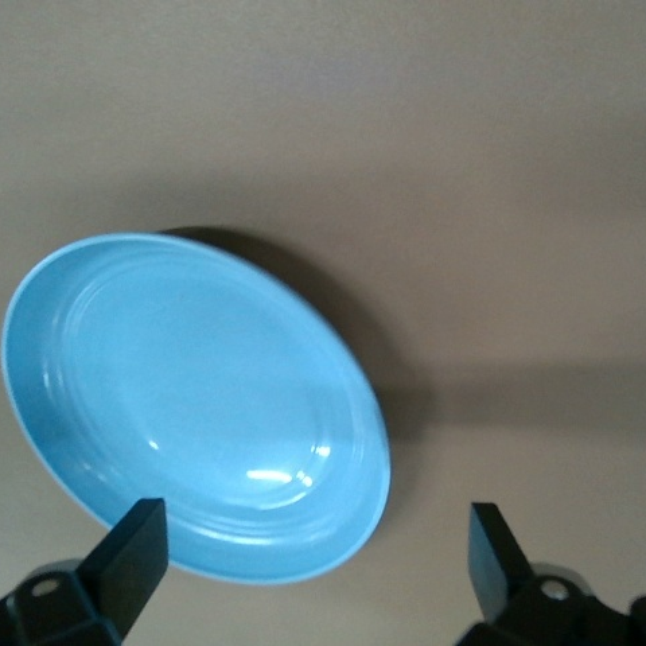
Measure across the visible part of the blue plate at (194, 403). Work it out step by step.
Real size: about 19.5 cm
Opposite edges: (9, 301), (383, 510)
Size in pixels = sqrt((383 - 9)^2 + (510 - 301)^2) = 428 px
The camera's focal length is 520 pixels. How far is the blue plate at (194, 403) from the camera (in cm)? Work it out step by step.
Depth = focal length * real size / size in pixels = 520 * 19.5 / 428 = 23.7 cm
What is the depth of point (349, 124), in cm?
19.0
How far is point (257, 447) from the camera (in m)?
0.26
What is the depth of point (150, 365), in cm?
25.7
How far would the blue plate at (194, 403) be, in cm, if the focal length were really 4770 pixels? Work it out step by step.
Depth = focal length * real size / size in pixels = 4770 * 19.5 / 428 = 217.3 cm
